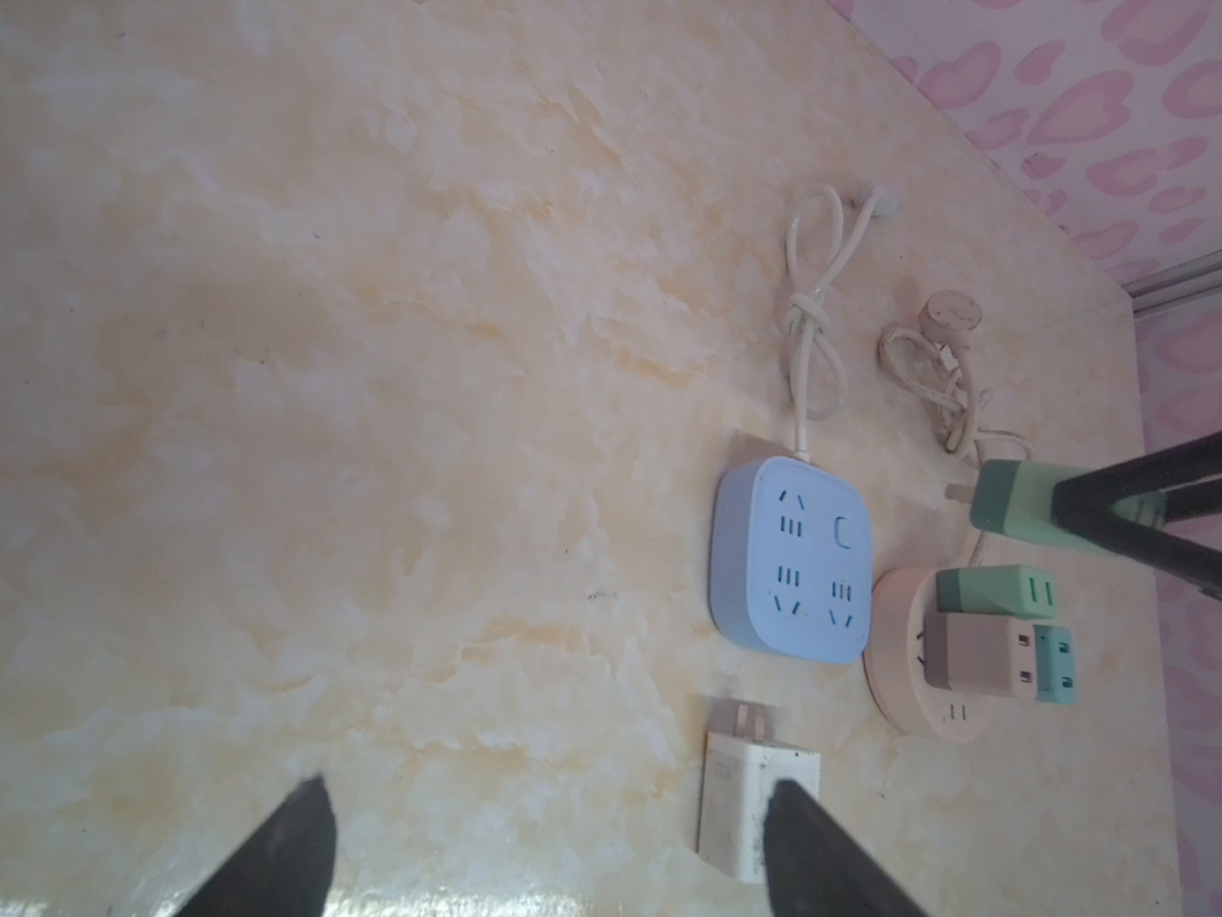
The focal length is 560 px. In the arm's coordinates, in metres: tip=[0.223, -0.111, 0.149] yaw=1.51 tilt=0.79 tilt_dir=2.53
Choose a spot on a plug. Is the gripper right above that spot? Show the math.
Plug: pixel (1015, 499)
Where the gripper would land: (363, 697)
Error right in the picture: about 0.206 m
Error up in the picture: about 0.067 m
Picture right, in the arm's axes = (cos(yaw), sin(yaw)) = (cos(1.51), sin(1.51)) = (0.061, 0.998)
Picture up, in the arm's axes = (-sin(yaw), cos(yaw)) = (-0.998, 0.061)
Move = error right * picture right + error up * picture up = 0.206 * (0.061, 0.998) + 0.067 * (-0.998, 0.061) = (-0.054, 0.210) m
Goal = tip + move = (0.223, -0.111) + (-0.054, 0.210) = (0.169, 0.099) m
Length of the move = sqrt((-0.054)^2 + 0.210^2) = 0.217 m
Lined up (within 0.02 m)? 0.217 >= 0.02, so no
